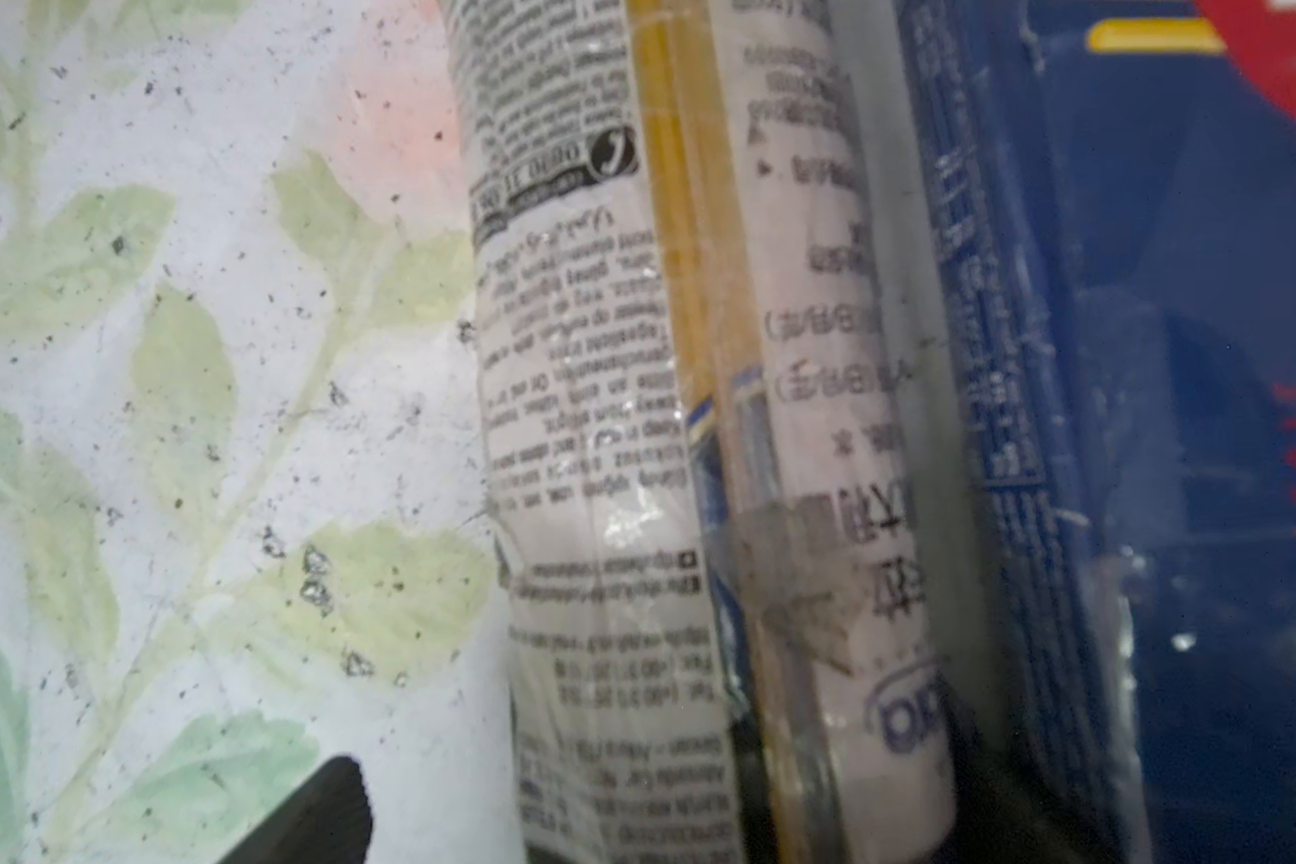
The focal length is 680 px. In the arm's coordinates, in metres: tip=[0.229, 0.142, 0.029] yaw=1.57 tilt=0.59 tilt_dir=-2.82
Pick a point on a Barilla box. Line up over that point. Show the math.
Barilla box: at (1267, 49)
Where the gripper would land: (655, 795)
Gap right in the picture: about 0.070 m
Gap up in the picture: about 0.083 m
Picture right, in the arm's axes = (cos(yaw), sin(yaw)) = (cos(1.57), sin(1.57)) = (0.001, 1.000)
Picture up, in the arm's axes = (-sin(yaw), cos(yaw)) = (-1.000, 0.001)
Move = gap right * picture right + gap up * picture up = 0.070 * (0.001, 1.000) + 0.083 * (-1.000, 0.001) = (-0.083, 0.070) m
Goal = tip + move = (0.229, 0.142) + (-0.083, 0.070) = (0.146, 0.212) m
Length of the move = sqrt((-0.083)^2 + 0.070^2) = 0.109 m
Already lined up (within 0.02 m)? 0.109 >= 0.02, so no
